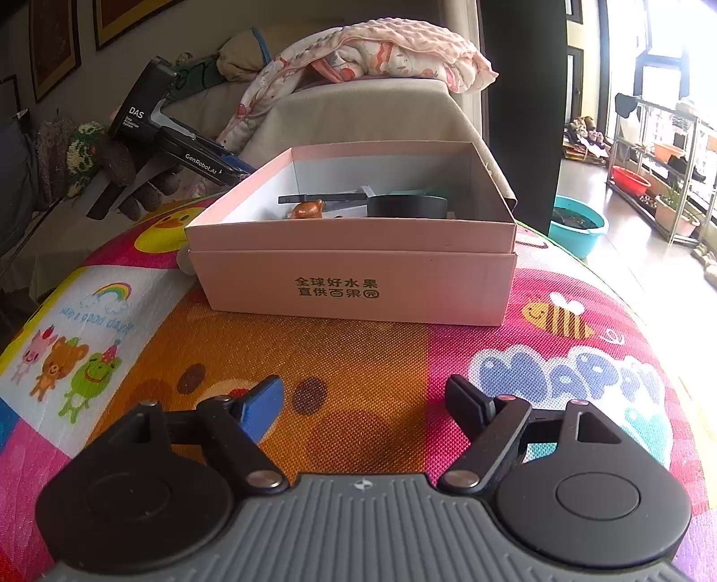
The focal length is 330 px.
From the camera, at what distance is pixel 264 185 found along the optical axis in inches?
11.19

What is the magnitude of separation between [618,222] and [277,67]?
1.91 m

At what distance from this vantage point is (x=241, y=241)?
7.36 inches

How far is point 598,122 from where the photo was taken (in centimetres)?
245.3

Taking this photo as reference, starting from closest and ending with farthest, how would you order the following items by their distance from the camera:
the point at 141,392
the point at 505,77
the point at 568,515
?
the point at 568,515
the point at 141,392
the point at 505,77

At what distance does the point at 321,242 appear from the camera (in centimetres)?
17.7

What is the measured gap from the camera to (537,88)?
695mm

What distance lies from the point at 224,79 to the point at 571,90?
3274mm

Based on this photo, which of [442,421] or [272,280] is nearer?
[442,421]

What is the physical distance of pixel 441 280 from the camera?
0.583 ft

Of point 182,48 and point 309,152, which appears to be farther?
point 182,48

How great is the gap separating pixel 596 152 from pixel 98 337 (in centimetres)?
341.2

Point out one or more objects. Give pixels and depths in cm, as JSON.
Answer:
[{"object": "mat", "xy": [358, 381], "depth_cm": 17.2}, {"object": "box", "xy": [358, 281], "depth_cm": 18.7}]

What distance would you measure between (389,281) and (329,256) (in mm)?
36

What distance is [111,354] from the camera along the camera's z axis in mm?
200

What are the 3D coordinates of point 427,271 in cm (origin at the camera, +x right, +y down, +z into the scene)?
(3.5, -1.6, 17.5)

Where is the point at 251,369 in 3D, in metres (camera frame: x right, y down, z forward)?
(-0.065, 0.039, 0.184)

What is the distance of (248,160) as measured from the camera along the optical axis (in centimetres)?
43.0
